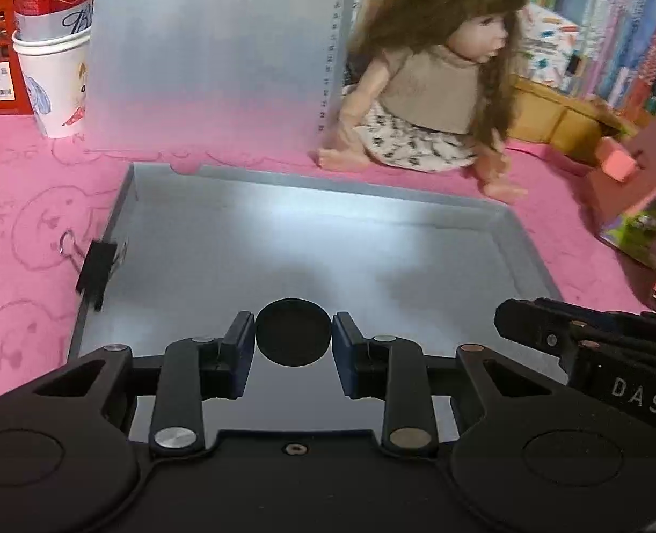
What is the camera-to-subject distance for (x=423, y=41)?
0.987ft

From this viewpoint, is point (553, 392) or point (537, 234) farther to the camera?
point (537, 234)

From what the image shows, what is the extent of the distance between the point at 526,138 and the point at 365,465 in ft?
1.789

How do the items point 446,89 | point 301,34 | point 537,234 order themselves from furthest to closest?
point 537,234, point 446,89, point 301,34

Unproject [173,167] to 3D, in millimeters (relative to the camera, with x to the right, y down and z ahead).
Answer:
(-104, -66, 249)

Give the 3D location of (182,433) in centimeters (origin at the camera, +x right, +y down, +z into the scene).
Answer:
(-2.4, 3.0, 6.2)

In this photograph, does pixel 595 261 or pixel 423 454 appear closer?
pixel 423 454

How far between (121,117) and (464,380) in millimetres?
312

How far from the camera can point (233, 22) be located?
281 mm

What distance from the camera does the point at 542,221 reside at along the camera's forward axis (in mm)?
387

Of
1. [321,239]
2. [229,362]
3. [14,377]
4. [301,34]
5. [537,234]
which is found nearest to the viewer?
[229,362]

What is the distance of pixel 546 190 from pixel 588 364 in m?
0.385

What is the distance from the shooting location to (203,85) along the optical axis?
0.975 feet

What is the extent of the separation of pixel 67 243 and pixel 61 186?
0.062 metres

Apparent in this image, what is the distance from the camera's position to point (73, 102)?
0.269 metres

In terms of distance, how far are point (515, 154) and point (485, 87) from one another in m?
0.164

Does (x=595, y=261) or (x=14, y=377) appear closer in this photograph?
(x=14, y=377)

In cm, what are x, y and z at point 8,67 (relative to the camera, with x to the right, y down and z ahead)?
(-30.5, -18.4, 25.6)

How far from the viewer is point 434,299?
27.1cm

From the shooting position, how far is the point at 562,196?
0.439 meters

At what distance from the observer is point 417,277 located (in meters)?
0.280

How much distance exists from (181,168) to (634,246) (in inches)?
19.44

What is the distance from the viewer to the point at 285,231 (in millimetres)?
273
